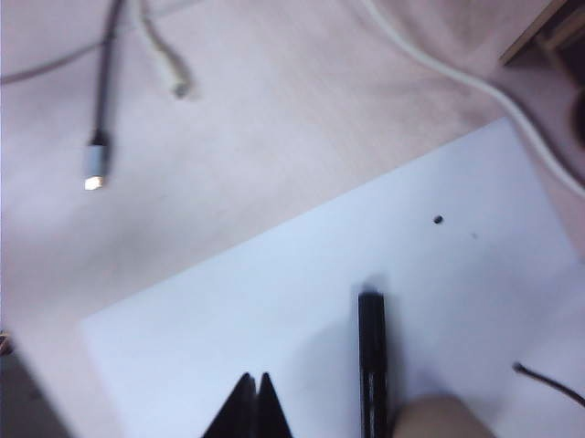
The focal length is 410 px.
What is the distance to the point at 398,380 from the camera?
0.832 feet

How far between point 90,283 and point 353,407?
0.612 feet

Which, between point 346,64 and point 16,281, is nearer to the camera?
point 346,64

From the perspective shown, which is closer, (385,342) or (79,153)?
(385,342)

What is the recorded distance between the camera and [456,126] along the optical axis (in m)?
0.25

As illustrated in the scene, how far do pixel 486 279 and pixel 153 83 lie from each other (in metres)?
0.24

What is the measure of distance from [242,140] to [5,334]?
0.21 meters

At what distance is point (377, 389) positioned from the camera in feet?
0.79

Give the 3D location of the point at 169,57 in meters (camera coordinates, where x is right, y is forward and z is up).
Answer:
(-0.082, 0.268, 0.103)

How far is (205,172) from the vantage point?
26.7cm

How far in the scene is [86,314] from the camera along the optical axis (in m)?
0.28

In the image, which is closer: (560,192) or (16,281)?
(560,192)

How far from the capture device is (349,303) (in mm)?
257

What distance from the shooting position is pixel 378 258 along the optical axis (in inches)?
10.03

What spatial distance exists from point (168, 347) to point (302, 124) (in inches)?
6.56

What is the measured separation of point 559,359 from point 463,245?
0.09m

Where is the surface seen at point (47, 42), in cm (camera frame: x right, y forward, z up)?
(-16.8, 27.9, 11.7)

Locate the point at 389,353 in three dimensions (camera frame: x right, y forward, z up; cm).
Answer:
(5.6, 25.4, -8.3)

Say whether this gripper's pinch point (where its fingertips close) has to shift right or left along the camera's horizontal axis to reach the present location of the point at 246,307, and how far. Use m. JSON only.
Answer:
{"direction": "left", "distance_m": 0.024}

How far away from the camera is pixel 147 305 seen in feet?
0.89

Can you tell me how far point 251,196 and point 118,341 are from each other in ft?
0.43

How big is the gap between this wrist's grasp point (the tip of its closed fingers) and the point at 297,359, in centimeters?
17.3

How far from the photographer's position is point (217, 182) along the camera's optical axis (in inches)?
10.49

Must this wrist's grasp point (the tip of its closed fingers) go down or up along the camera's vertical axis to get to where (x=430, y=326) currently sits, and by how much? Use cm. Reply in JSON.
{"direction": "down", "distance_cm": 2.8}

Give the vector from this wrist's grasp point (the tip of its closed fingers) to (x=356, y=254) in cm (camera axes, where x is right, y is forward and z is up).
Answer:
(4.5, 16.1, 1.5)
